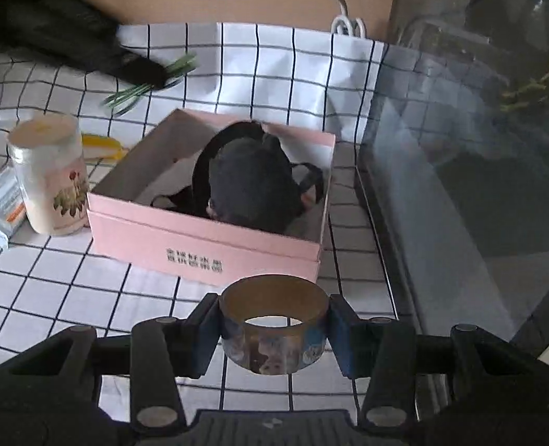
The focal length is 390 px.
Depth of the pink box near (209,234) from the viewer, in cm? 29.3
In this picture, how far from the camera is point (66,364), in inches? 2.6
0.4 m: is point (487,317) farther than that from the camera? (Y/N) N
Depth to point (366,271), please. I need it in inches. 14.1
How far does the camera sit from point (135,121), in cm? 47.7
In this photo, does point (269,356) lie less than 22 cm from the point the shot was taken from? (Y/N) Y
